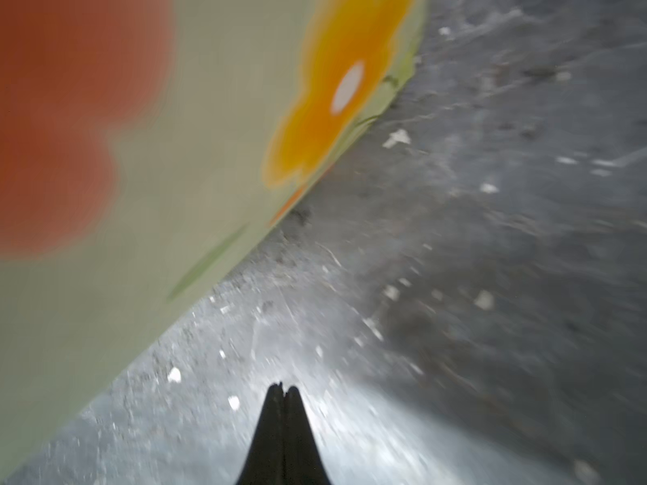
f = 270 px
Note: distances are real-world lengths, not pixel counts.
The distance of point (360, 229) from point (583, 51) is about 10.8 cm.
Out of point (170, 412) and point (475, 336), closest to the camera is point (475, 336).
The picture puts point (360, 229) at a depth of 14.6 cm.
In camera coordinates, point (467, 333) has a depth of 12.7 cm.
